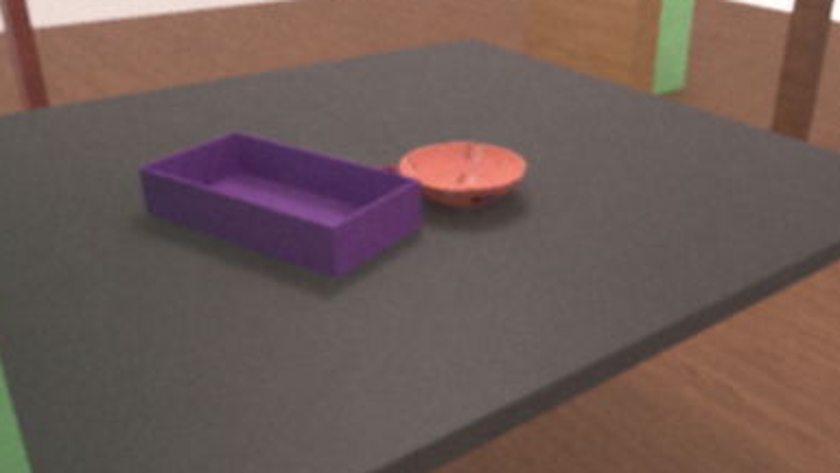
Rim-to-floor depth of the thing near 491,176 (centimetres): 3 cm
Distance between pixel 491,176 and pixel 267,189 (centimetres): 28 cm
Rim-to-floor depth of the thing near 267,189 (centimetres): 6 cm
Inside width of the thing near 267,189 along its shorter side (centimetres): 14 cm
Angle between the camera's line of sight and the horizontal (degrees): 26 degrees
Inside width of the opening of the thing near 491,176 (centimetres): 15 cm
